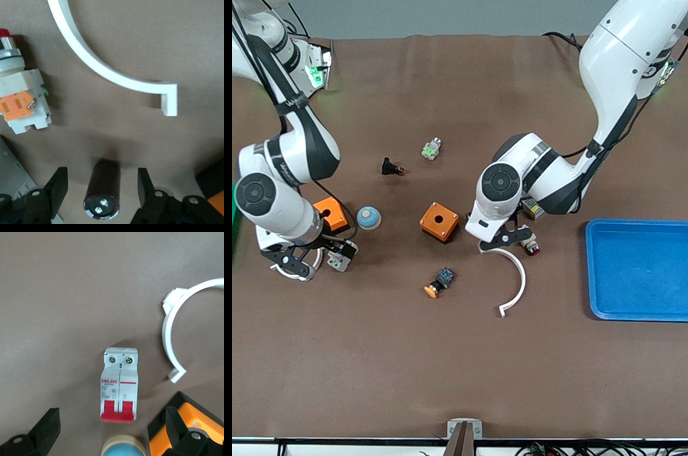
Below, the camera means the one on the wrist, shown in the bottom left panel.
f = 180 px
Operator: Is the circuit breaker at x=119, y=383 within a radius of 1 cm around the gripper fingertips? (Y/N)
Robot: N
